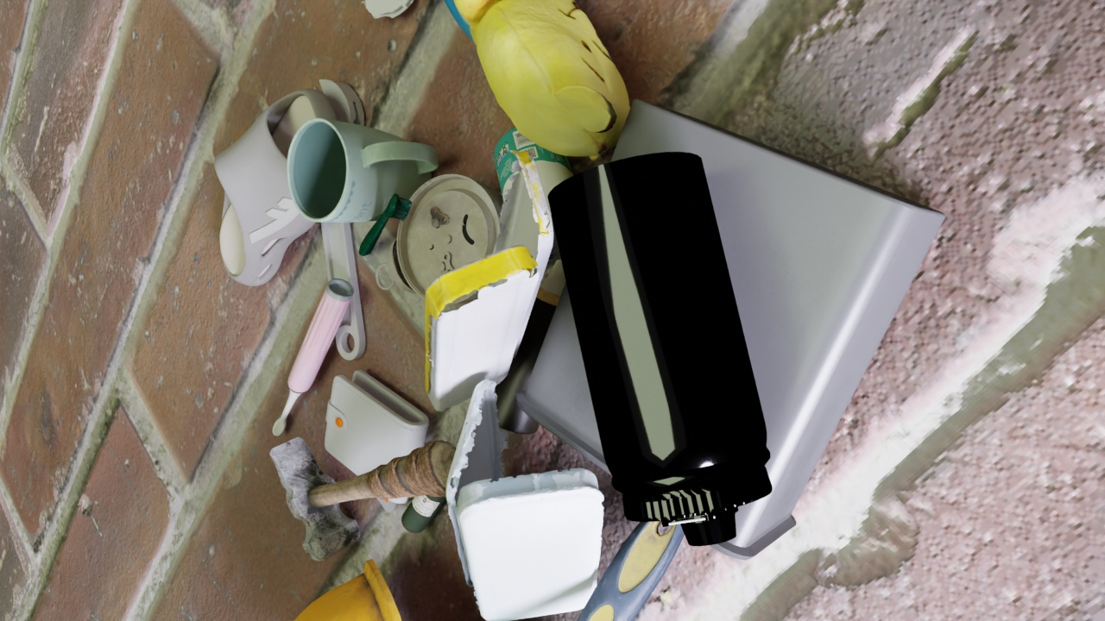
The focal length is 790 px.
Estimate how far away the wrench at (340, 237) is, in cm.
77.7
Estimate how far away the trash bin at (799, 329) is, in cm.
50.2
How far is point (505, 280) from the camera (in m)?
0.476
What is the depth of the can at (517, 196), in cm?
58.2
